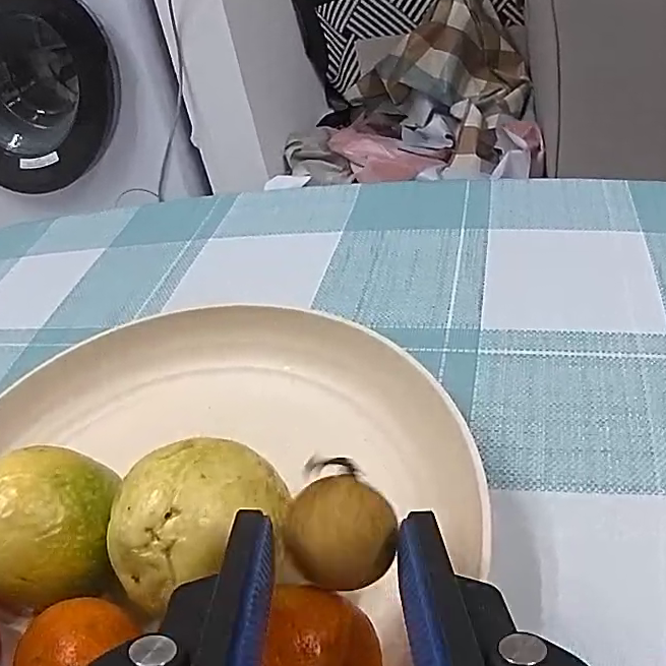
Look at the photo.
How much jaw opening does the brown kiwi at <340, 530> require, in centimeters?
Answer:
2.2 cm
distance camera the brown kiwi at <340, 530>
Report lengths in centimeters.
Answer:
11.6 cm
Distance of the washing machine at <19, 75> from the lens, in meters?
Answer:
1.182 m
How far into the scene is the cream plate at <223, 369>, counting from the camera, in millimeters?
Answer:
234 mm
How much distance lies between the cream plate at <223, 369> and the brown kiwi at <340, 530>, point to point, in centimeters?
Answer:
12.9 cm
